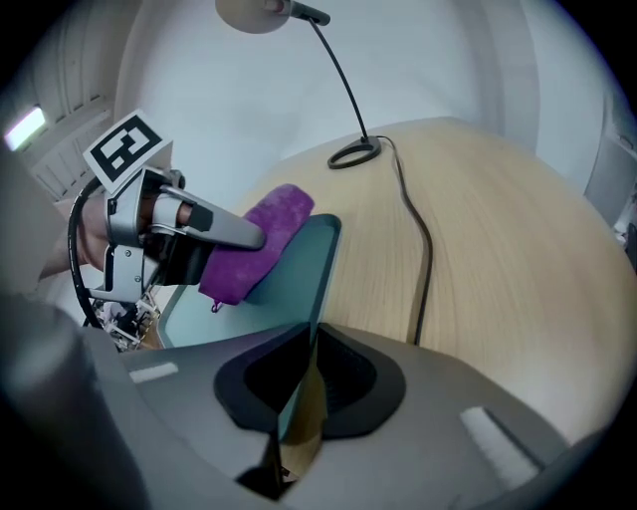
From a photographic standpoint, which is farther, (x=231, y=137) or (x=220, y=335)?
(x=231, y=137)

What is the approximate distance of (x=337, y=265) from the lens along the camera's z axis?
0.495 feet

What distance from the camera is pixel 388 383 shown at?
41mm

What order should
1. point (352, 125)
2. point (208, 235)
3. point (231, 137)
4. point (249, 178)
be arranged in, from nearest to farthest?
point (208, 235)
point (352, 125)
point (231, 137)
point (249, 178)

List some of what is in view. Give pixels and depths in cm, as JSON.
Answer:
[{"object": "cloth", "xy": [281, 220], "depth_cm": 15.8}, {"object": "tray", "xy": [303, 268], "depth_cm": 15.7}]

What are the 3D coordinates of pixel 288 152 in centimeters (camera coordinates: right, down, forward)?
(-19.2, -59.8, 80.6)

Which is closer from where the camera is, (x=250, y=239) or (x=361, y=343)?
(x=361, y=343)

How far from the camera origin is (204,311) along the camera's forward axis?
0.569 ft

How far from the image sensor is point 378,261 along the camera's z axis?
0.438 feet

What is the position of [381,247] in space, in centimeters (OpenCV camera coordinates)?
(6.1, -0.4, 14.2)

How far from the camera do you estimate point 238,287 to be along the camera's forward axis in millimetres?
134

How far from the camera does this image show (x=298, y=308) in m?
0.14

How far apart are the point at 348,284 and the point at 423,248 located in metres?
0.08

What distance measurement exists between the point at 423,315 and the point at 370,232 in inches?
3.90

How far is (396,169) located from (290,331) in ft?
0.92

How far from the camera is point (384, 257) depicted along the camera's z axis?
13.3cm

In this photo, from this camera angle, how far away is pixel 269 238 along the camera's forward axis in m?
0.15

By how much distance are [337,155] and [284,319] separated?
40.0 cm
